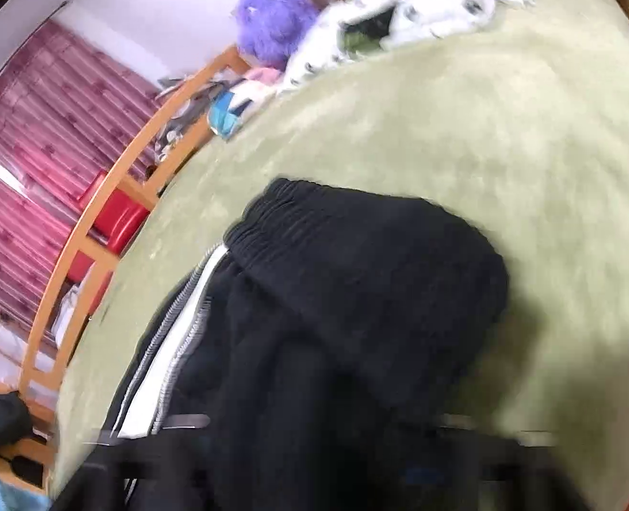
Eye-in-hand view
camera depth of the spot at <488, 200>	5 inches
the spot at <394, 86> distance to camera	12 inches
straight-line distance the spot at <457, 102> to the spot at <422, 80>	3 inches
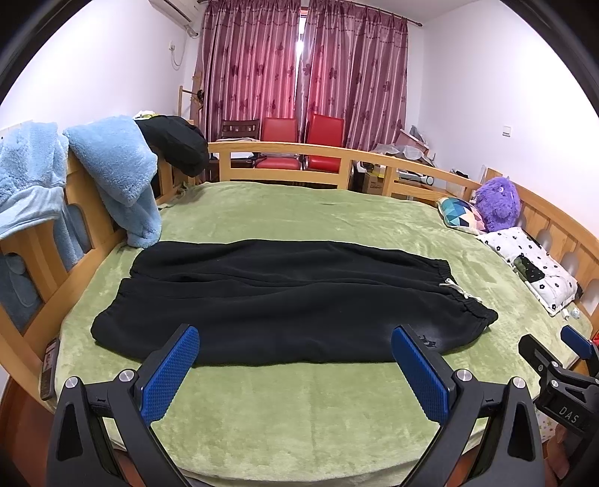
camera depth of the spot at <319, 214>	37 inches
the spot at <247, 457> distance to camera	9 inches
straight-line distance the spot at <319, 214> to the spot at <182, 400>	33 inches
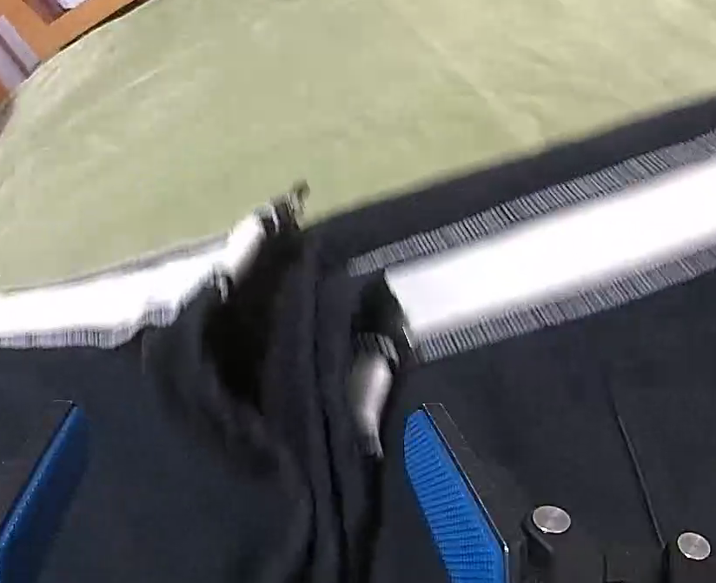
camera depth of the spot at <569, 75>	12 inches
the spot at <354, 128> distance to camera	14 inches
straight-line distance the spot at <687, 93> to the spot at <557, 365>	8 inches
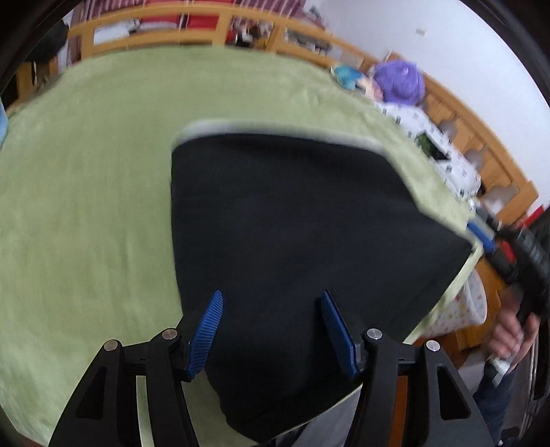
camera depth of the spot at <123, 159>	9 inches
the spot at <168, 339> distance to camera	3 inches
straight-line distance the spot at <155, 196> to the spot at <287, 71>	32 inches
